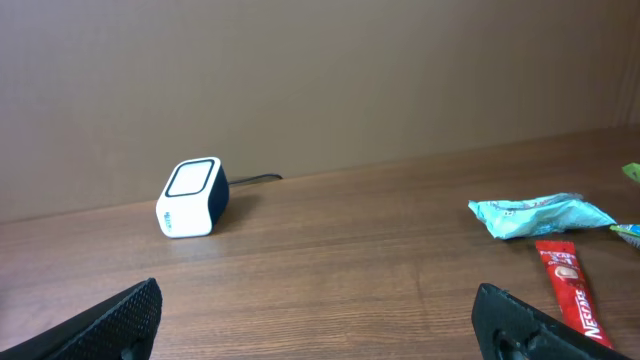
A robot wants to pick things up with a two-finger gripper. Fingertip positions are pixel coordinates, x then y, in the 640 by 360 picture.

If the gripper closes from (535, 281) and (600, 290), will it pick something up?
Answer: Yes

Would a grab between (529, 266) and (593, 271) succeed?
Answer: Yes

